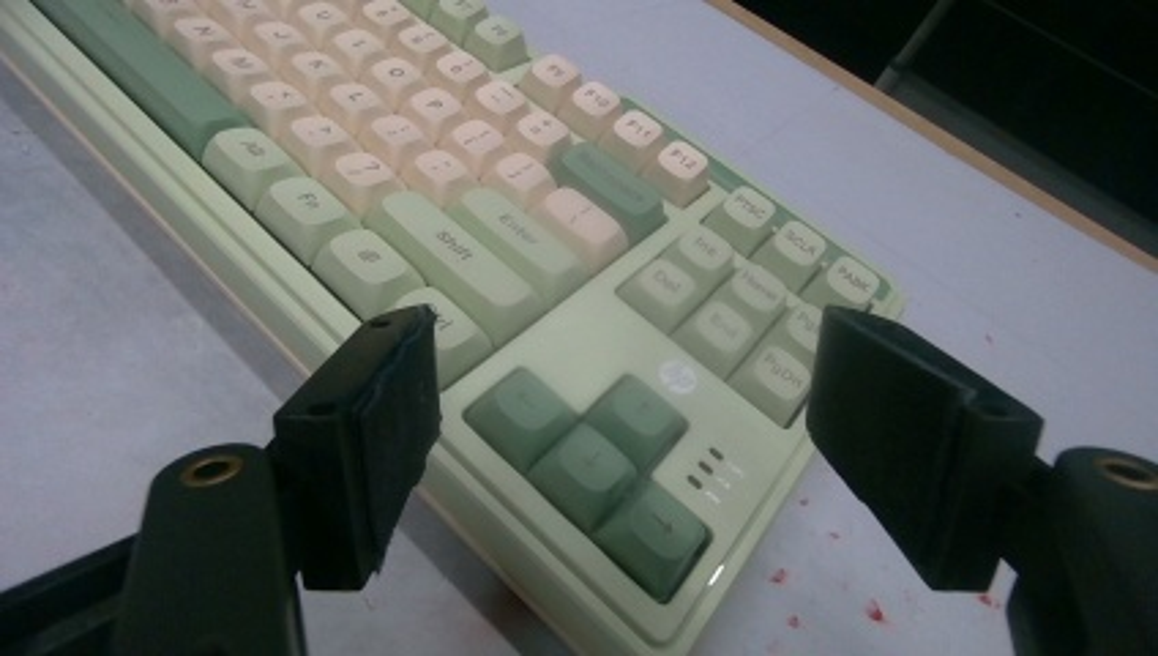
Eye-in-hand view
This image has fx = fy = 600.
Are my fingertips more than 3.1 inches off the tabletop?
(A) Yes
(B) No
B
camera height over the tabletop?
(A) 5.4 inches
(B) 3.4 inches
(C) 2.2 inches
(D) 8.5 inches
A
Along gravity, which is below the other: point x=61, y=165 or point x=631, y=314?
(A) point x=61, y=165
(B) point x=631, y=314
A
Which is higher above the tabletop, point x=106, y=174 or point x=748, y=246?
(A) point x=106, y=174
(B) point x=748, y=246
B
